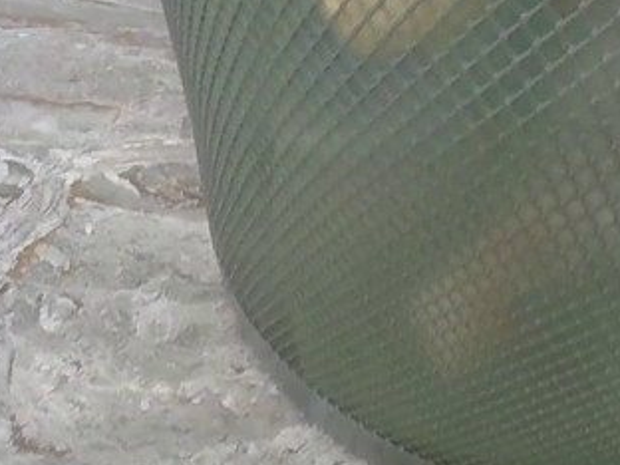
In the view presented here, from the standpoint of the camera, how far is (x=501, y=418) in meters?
0.15

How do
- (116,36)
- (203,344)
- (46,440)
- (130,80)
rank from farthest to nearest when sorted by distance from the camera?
(116,36) → (130,80) → (203,344) → (46,440)

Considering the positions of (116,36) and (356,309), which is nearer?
(356,309)

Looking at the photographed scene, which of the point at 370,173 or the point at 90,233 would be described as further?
the point at 90,233

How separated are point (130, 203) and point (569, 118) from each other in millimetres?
185

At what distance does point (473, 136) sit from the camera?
113mm

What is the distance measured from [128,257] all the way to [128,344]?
3.4 centimetres

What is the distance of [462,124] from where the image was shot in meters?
0.11

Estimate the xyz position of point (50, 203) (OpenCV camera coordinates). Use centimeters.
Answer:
(-8.4, -0.9, 26.1)

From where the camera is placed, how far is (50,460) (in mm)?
197

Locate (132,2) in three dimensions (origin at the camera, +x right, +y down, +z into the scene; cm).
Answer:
(-7.7, -10.0, 35.1)

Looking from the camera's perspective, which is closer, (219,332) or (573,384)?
(573,384)

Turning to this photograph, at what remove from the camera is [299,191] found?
14.4cm

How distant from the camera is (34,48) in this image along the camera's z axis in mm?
325

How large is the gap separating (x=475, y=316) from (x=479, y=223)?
0.02 metres

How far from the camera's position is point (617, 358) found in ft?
0.42

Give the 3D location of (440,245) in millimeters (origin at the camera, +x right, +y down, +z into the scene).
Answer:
(23, 2, 134)

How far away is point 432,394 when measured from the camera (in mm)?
160

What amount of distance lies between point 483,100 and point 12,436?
154 mm

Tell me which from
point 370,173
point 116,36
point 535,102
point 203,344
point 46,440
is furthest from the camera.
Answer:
point 116,36

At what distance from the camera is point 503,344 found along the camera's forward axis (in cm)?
14.0

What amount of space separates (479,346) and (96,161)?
0.18 meters

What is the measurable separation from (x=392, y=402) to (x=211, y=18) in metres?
0.09
